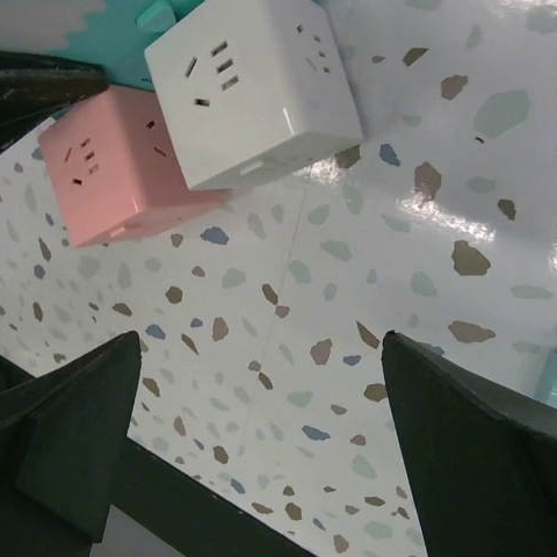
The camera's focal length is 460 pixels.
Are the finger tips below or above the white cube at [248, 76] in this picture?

Below

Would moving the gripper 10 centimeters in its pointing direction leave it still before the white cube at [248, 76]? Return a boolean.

False

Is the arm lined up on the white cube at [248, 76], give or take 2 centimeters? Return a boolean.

False

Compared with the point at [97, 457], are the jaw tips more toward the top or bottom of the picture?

Top

